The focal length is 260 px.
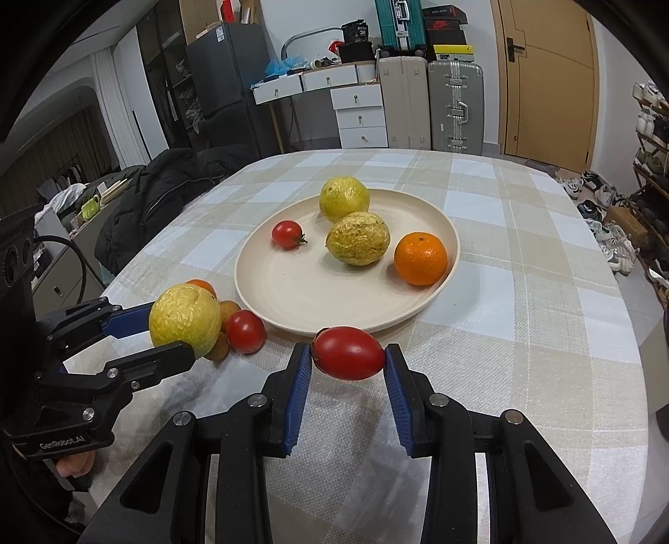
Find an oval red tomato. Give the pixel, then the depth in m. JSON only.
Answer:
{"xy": [348, 352], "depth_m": 0.108}

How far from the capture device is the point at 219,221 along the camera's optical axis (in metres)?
0.35

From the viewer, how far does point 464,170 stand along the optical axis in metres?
0.36

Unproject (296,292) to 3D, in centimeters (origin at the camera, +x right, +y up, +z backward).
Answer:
(-4.2, -0.3, -21.4)

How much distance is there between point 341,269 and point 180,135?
3.24m

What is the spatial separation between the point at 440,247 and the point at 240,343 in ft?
0.53

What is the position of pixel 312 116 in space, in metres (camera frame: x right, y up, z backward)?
(-0.319, 1.616, -2.005)

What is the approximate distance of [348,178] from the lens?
245 millimetres

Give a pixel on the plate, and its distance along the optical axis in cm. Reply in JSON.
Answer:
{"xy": [293, 289], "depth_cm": 21.7}

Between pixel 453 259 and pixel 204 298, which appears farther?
pixel 453 259

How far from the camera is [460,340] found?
0.536 feet

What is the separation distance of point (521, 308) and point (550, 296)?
3.8 centimetres

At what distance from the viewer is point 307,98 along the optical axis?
187.4 centimetres

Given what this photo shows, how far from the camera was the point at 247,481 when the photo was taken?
1.74 inches

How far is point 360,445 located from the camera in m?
0.13

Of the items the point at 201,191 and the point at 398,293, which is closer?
the point at 398,293

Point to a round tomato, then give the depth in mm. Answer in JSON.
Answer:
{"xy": [246, 332], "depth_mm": 170}

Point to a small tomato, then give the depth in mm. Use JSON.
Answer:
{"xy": [287, 234], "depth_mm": 245}

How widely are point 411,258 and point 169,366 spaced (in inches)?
6.73

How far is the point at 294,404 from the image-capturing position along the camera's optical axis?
0.08 metres

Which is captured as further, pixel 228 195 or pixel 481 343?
pixel 228 195

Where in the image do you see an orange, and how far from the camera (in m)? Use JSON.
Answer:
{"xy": [420, 258], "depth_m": 0.178}
